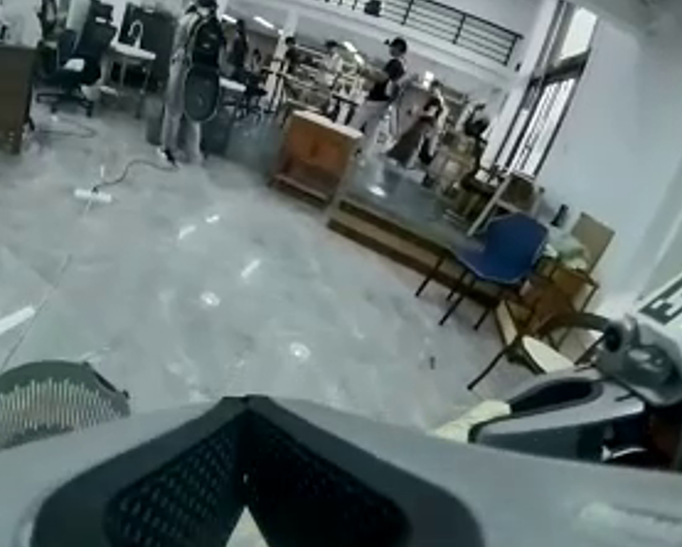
**Question:** How far does the camera sit from the spot at x=35, y=60, in meters? Round it. Leave out the unit.
**Answer:** 1.6

**Question:** what depth is the spot at x=227, y=181 at
Use meters. Round it. Leave out the unit.
**Answer:** 3.1

**Question:** So how far away from us is the spot at x=92, y=220 in this picture, in meters? Round it. Leave out the unit.
**Answer:** 1.7

**Question:** From where this photo was taken, how far away is the spot at x=45, y=383, in meters? Round it. Leave out the unit.
**Answer:** 0.7

**Question:** The spot at x=454, y=48 and the spot at x=45, y=383: distance, in meters? Round it. Leave out the unit.
**Answer:** 6.4

